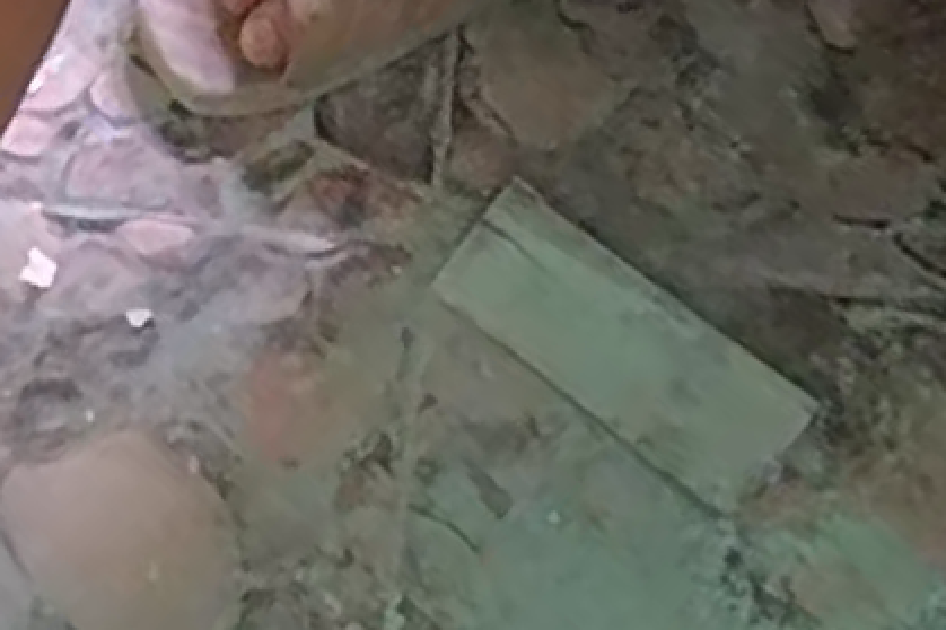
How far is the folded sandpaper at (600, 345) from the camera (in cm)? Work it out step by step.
Opposite edges: (463, 238), (778, 470)
Physical span ≈ 14.8 cm
Span in pixels = sqrt((778 - 463)^2 + (470 - 238)^2) = 391 px
Focal length ≈ 1350 px
Depth = focal length * physical span / span in pixels = 1350 * 14.8 / 391 = 51.1 cm
